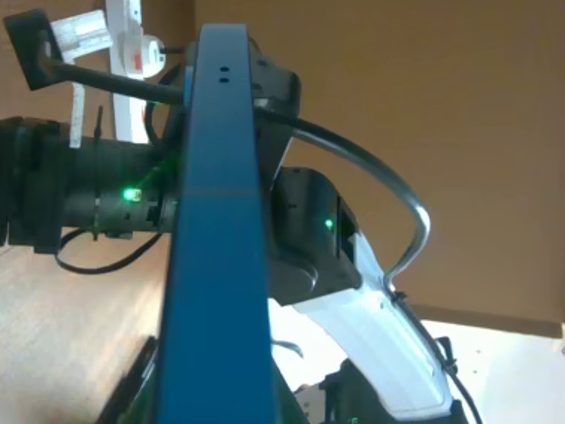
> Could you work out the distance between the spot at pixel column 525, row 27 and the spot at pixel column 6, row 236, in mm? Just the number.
908
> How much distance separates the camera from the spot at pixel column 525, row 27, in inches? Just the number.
34.4
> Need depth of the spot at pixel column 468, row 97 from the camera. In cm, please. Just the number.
92.7
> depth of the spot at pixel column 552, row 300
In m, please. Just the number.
1.057
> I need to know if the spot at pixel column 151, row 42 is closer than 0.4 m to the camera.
no
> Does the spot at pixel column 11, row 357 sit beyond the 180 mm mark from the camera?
yes
